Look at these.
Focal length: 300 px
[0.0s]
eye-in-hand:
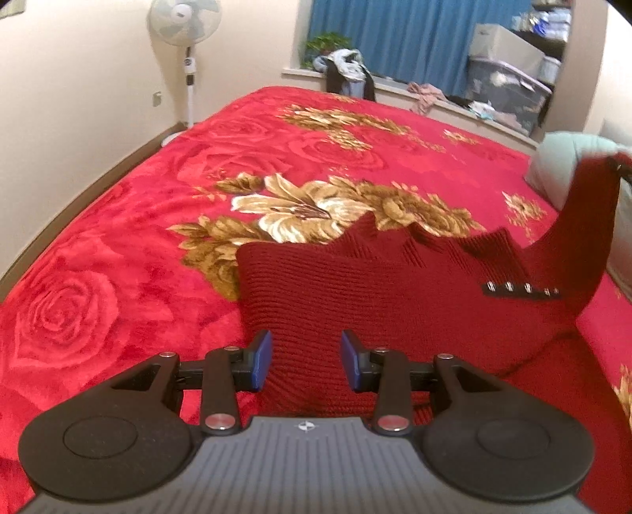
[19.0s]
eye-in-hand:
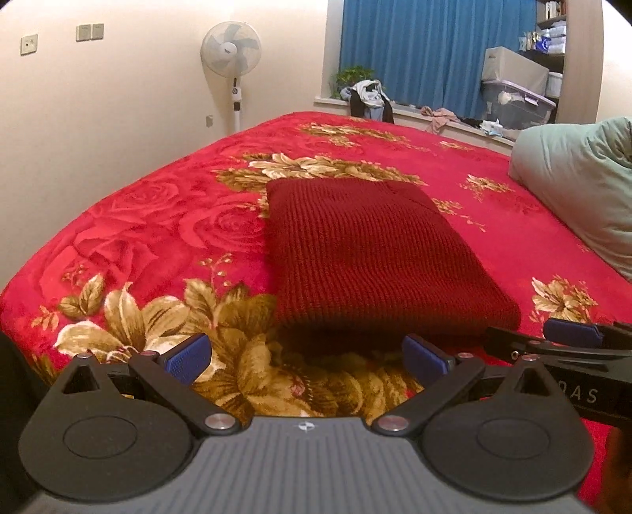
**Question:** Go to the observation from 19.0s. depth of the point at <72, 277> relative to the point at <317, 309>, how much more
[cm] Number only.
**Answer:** 9.0

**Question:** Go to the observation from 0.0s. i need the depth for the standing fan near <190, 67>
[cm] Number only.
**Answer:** 138.1

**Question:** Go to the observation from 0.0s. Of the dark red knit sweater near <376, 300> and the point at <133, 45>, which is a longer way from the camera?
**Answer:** point at <133, 45>

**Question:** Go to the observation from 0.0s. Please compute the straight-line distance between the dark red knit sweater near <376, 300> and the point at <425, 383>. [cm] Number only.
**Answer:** 17.8

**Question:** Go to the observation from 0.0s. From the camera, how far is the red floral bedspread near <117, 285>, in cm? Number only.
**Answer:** 27.3

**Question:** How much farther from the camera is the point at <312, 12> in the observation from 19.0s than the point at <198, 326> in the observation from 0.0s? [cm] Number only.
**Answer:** 128.5

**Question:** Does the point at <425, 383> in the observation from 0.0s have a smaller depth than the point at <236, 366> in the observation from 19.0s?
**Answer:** yes

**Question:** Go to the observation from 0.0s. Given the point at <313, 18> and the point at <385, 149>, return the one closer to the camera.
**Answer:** point at <385, 149>

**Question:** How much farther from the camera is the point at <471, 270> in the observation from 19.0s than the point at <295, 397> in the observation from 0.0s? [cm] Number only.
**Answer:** 9.0

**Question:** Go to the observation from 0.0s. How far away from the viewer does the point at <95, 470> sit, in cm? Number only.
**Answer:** 3.5

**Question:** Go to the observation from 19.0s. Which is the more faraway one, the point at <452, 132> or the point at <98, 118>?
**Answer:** point at <452, 132>

